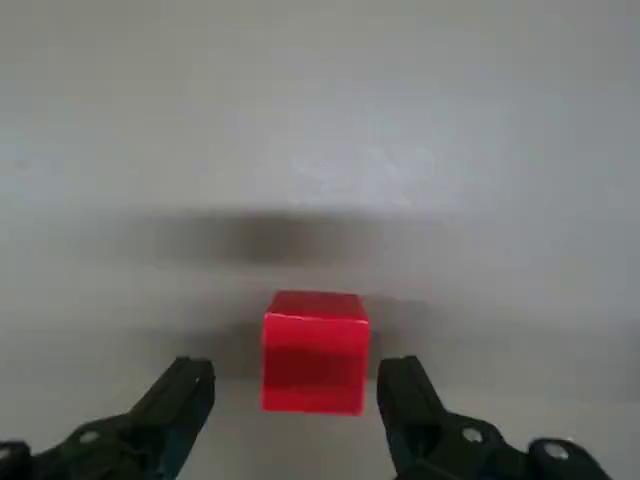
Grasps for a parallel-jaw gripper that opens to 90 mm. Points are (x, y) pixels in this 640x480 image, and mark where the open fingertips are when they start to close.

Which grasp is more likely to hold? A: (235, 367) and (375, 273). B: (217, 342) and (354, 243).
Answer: A

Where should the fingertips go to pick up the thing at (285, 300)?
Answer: [[249, 339], [382, 344]]

